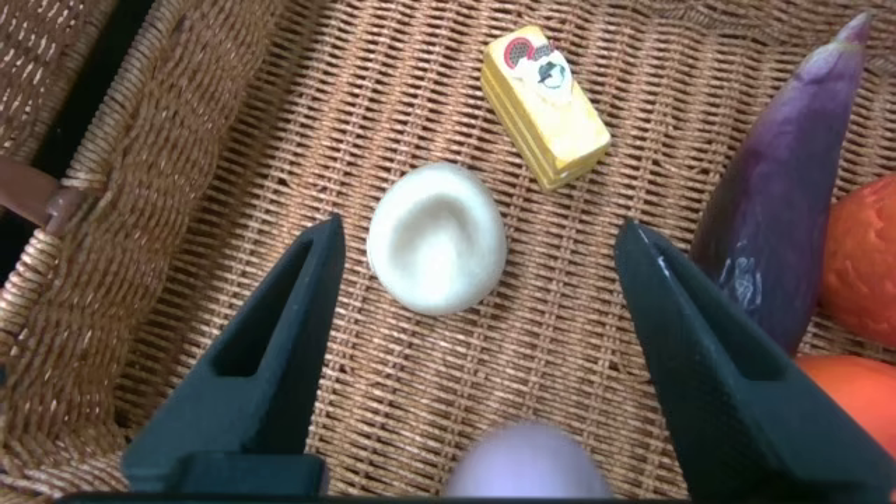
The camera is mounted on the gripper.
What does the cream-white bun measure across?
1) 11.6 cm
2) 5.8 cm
2
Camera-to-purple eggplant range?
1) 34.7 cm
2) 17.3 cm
2
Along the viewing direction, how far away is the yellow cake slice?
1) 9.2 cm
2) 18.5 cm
2
